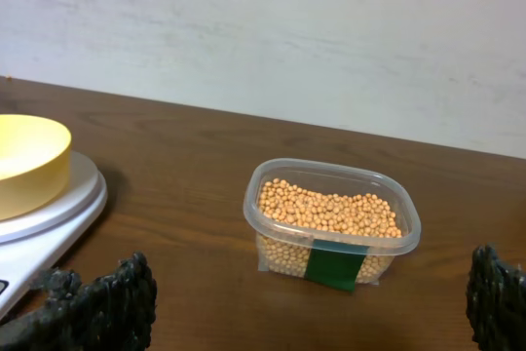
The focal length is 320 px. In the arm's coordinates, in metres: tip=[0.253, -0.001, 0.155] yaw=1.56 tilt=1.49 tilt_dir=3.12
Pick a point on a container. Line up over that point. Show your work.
Container: at (284, 239)
Going straight down, the gripper lands: below the picture
Offset right in the picture ≈ -0.003 m
Offset up in the picture ≈ 0.126 m
Picture right, in the arm's axes = (cos(yaw), sin(yaw)) = (cos(1.56), sin(1.56)) = (0.011, 1.000)
Picture up, in the arm's axes = (-sin(yaw), cos(yaw)) = (-1.000, 0.011)
Move = offset right × picture right + offset up × picture up = -0.003 × (0.011, 1.000) + 0.126 × (-1.000, 0.011) = (-0.126, -0.002) m
Target = tip + move = (0.253, -0.001) + (-0.126, -0.002) = (0.127, -0.003) m
Length of the move = √((-0.126)² + (-0.002)²) = 0.126 m
Lined up to begin with (within 0.02 m)? 0.126 ≥ 0.02, so no
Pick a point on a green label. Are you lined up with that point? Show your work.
Green label: at (332, 268)
Going straight down, the gripper lands: below the picture
Offset right in the picture ≈ 0.042 m
Offset up in the picture ≈ 0.135 m
Picture right, in the arm's axes = (cos(yaw), sin(yaw)) = (cos(1.56), sin(1.56)) = (0.011, 1.000)
Picture up, in the arm's axes = (-sin(yaw), cos(yaw)) = (-1.000, 0.011)
Move = offset right × picture right + offset up × picture up = 0.042 × (0.011, 1.000) + 0.135 × (-1.000, 0.011) = (-0.135, 0.043) m
Target = tip + move = (0.253, -0.001) + (-0.135, 0.043) = (0.118, 0.042) m
Length of the move = √((-0.135)² + 0.043²) = 0.142 m
Lined up (within 0.02 m)? 0.142 ≥ 0.02, so no
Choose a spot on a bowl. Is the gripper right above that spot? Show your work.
Bowl: at (33, 137)
Going straight down, the gripper lands: below the picture
Offset right in the picture ≈ -0.258 m
Offset up in the picture ≈ 0.215 m
Picture right, in the arm's axes = (cos(yaw), sin(yaw)) = (cos(1.56), sin(1.56)) = (0.011, 1.000)
Picture up, in the arm's axes = (-sin(yaw), cos(yaw)) = (-1.000, 0.011)
Move = offset right × picture right + offset up × picture up = -0.258 × (0.011, 1.000) + 0.215 × (-1.000, 0.011) = (-0.218, -0.256) m
Target = tip + move = (0.253, -0.001) + (-0.218, -0.256) = (0.035, -0.257) m
Length of the move = √((-0.218)² + (-0.256)²) = 0.336 m
Lined up (within 0.02 m)? 0.336 ≥ 0.02, so no
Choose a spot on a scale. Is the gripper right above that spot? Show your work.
Scale: at (36, 235)
Going straight down, the gripper lands: below the picture
Offset right in the picture ≈ -0.211 m
Offset up in the picture ≈ 0.138 m
Picture right, in the arm's axes = (cos(yaw), sin(yaw)) = (cos(1.56), sin(1.56)) = (0.011, 1.000)
Picture up, in the arm's axes = (-sin(yaw), cos(yaw)) = (-1.000, 0.011)
Move = offset right × picture right + offset up × picture up = -0.211 × (0.011, 1.000) + 0.138 × (-1.000, 0.011) = (-0.140, -0.209) m
Target = tip + move = (0.253, -0.001) + (-0.140, -0.209) = (0.113, -0.210) m
Length of the move = √((-0.140)² + (-0.209)²) = 0.252 m
Lined up (within 0.02 m)? 0.252 ≥ 0.02, so no
